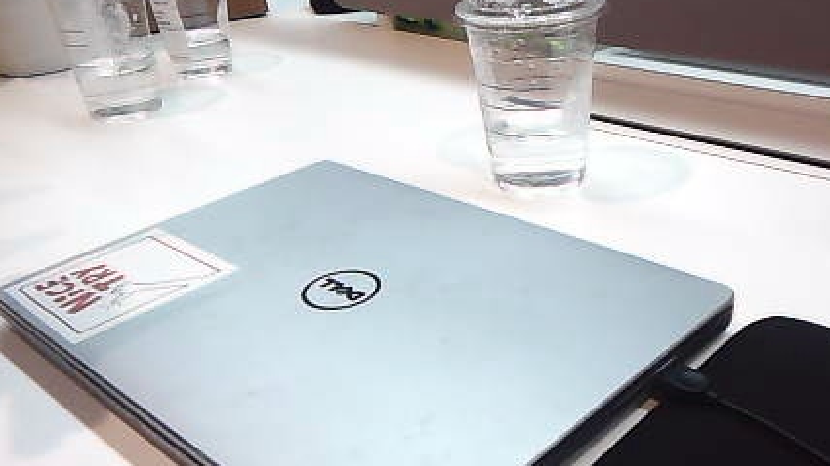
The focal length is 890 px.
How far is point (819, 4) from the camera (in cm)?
68.4
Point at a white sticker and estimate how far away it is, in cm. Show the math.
Position in the image: (94, 291)
Edge pixels: (39, 315), (197, 249)
Size in the image = sqrt((197 - 39)^2 + (315 - 249)^2) = 171 px
True size: about 8.7 cm
Distance from the camera = focal length * true size / size in the image = 890 * 8.7 / 171 = 45.3 cm
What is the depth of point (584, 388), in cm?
35.8
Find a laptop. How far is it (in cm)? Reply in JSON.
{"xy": [368, 353], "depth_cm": 39.4}
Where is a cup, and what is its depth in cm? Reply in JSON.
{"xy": [528, 28], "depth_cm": 52.5}
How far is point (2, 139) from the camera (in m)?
0.782
